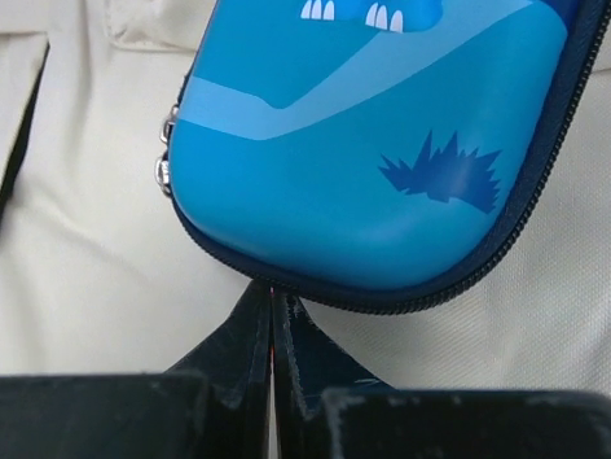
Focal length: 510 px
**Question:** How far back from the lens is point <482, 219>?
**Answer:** 10.5 centimetres

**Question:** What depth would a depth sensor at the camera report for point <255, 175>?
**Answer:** 11.6 centimetres

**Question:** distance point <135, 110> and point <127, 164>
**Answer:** 2.2 centimetres

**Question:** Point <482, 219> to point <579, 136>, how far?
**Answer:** 7.4 centimetres

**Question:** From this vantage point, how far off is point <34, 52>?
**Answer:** 21.6 centimetres

